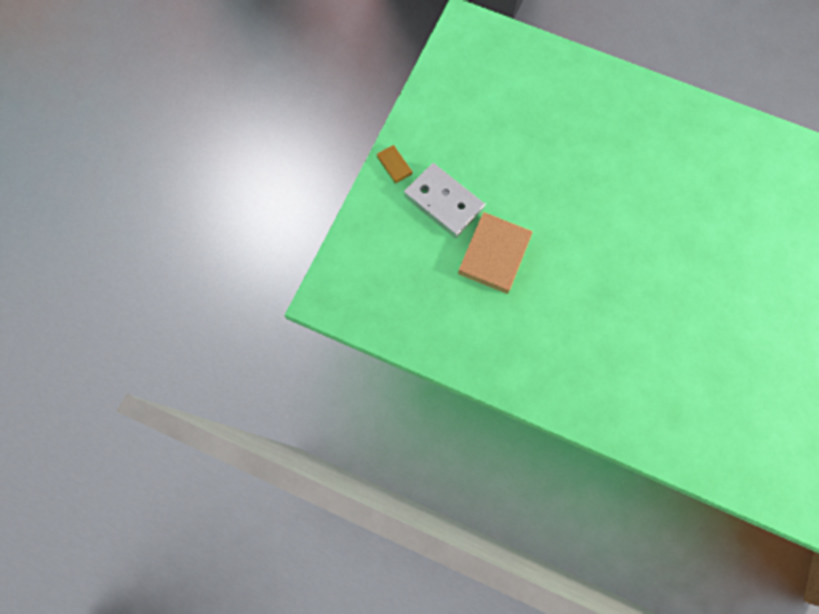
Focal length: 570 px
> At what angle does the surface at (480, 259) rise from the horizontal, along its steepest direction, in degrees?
0
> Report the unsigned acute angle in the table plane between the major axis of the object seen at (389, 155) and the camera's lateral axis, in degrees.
58
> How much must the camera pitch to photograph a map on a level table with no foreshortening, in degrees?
17
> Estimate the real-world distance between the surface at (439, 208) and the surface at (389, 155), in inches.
6
